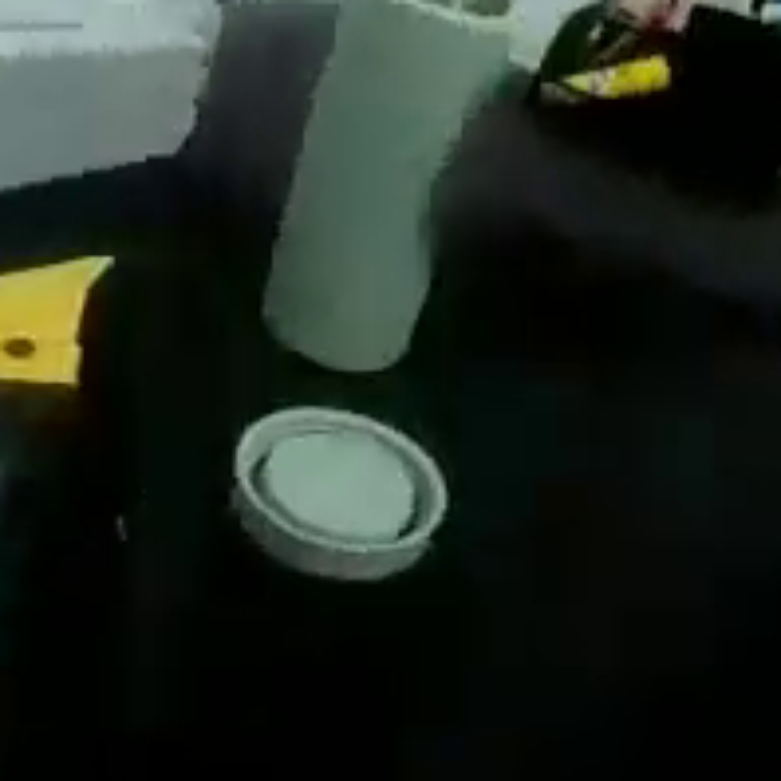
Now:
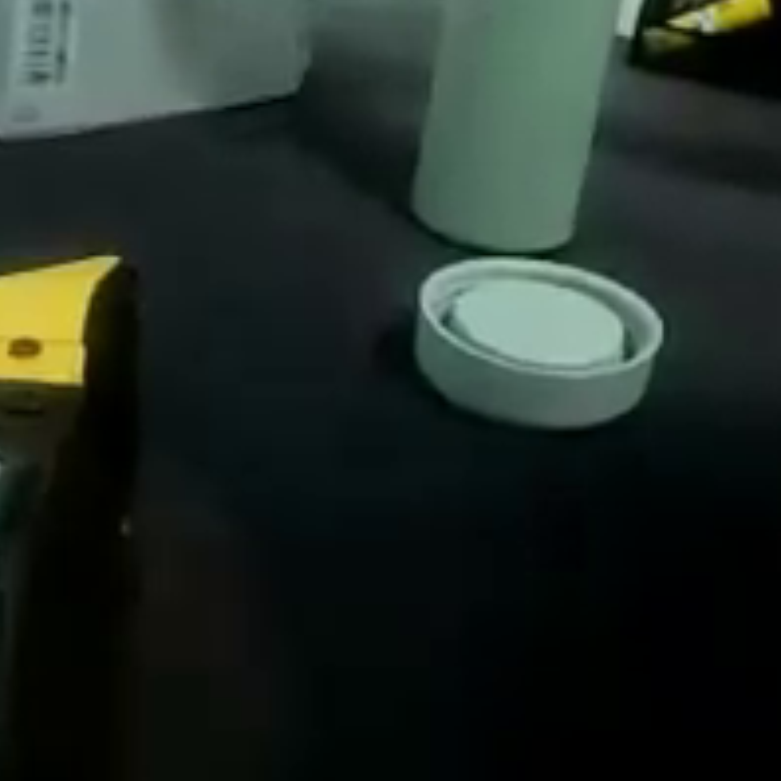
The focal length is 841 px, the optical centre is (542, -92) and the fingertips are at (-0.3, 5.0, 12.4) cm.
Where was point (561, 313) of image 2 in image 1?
[360, 478]
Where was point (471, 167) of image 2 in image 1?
[313, 291]
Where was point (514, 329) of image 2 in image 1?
[314, 492]
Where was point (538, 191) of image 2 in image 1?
[372, 321]
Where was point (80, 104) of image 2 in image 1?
out of view
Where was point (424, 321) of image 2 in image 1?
[237, 474]
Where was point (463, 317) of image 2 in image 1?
[270, 473]
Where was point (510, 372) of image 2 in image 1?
[305, 540]
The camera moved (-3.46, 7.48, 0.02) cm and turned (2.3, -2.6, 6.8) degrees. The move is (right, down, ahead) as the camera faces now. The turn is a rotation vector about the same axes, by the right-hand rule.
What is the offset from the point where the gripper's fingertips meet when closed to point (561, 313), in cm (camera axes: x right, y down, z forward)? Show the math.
In image 1: (360, 478)
Lens distortion: too large to triangulate
Depth by eye: about 20.2 cm
Right of the camera: about 0.5 cm
Down from the camera: about 10.6 cm
From the fingertips = (right, down, depth) - fingertips = (0.5, 10.6, 20.2) - (-0.3, 5.0, 12.4) = (0.8, 5.6, 7.8) cm
Would the fingertips close on that exact spot? no
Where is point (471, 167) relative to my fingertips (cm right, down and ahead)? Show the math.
In image 1: (313, 291)
Lens distortion: too large to triangulate
Depth by eye: about 27.6 cm
Right of the camera: about -2.4 cm
Down from the camera: about 8.8 cm
From the fingertips = (right, down, depth) - fingertips = (-2.4, 8.8, 27.6) - (-0.3, 5.0, 12.4) = (-2.1, 3.8, 15.2) cm
Would the fingertips close on that exact spot? no
